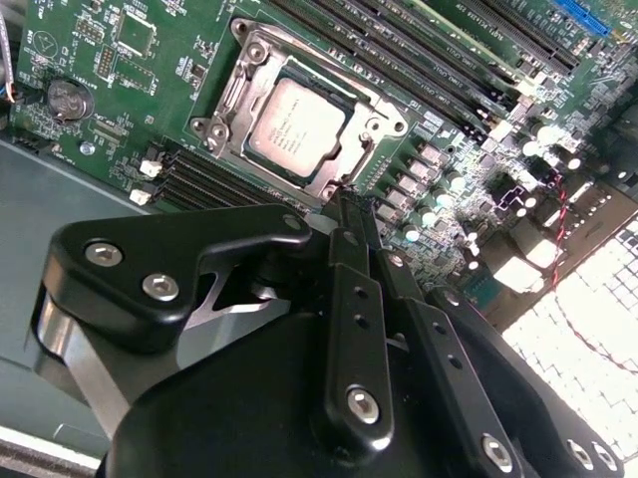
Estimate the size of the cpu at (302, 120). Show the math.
Actual span ≈ 4.3 cm
Opposite edges: (278, 164), (317, 94)
Apparent span = √((317 - 278)² + (164 - 94)²) = 80 px
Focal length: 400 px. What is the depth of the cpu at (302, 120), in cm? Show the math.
Distance = focal length · actual span / apparent span = 400 · 4.3 / 80 = 21.5 cm
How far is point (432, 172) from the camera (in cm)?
22.4
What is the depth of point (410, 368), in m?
0.085
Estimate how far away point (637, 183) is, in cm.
19.6
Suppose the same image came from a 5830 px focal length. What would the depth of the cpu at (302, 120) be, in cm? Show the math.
Distance = focal length · actual span / apparent span = 5830 · 4.3 / 80 = 313.4 cm
